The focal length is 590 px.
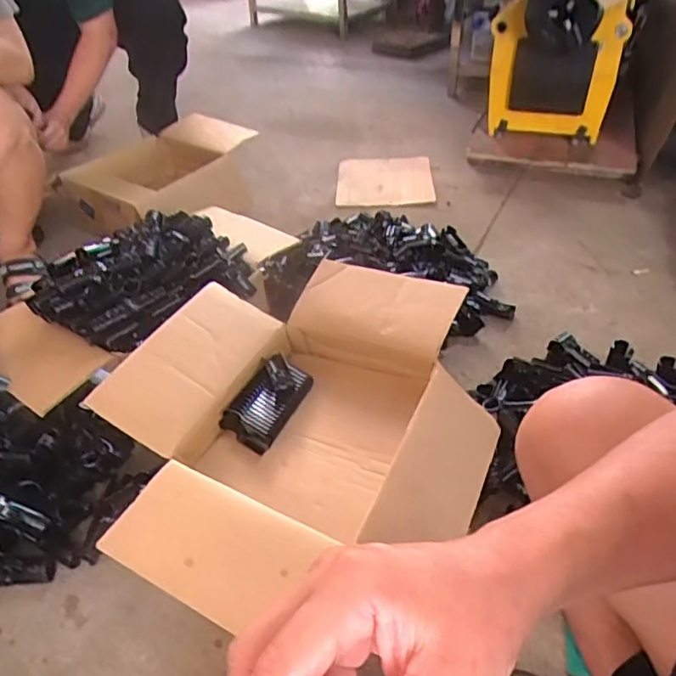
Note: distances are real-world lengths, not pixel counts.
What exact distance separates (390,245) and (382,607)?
44.40 inches

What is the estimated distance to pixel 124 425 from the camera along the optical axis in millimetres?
796

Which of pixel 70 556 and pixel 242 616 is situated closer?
pixel 242 616

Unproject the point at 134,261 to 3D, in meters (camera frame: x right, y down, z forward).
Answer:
(-0.357, -0.135, 1.041)

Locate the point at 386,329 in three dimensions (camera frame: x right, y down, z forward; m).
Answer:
(0.073, -0.012, 0.882)

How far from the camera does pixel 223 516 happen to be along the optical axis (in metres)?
0.69

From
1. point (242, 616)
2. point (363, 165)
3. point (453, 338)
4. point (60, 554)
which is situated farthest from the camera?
point (363, 165)

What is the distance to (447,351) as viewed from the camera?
1.08 m

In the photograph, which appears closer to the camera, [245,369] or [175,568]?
[175,568]

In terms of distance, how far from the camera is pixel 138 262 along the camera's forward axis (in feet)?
3.41

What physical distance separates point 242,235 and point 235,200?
0.45 metres

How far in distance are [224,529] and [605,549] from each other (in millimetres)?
481

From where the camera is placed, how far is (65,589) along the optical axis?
2.584 feet

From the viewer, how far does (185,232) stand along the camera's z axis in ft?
3.67

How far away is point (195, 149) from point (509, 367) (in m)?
1.31

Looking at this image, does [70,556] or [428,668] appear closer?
[428,668]

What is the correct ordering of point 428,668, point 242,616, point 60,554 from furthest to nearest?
point 60,554 → point 242,616 → point 428,668

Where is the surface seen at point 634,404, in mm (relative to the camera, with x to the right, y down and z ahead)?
(207, 47, 414)

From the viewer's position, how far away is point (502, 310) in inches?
45.27

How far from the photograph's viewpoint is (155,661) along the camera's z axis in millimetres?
710

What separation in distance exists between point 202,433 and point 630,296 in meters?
0.88

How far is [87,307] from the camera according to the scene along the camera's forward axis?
98.1 centimetres

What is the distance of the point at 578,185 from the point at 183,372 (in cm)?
120.8
